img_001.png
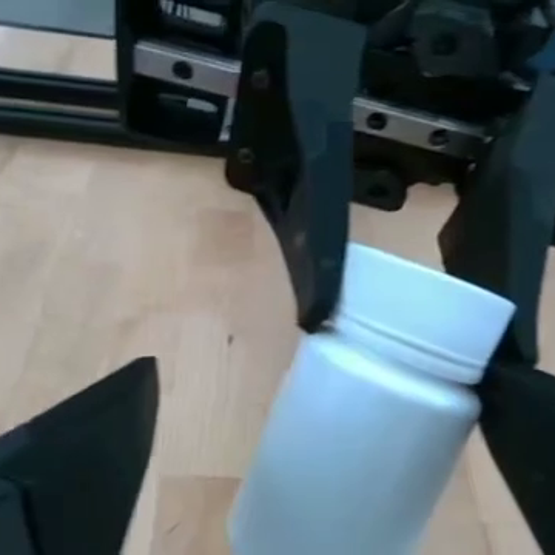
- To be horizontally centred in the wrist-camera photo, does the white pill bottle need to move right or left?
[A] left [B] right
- A
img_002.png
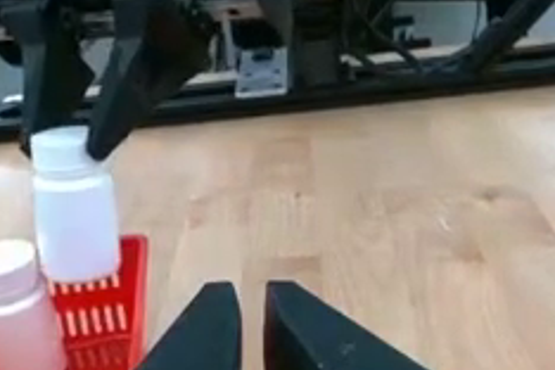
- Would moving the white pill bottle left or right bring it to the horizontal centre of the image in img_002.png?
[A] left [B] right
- B
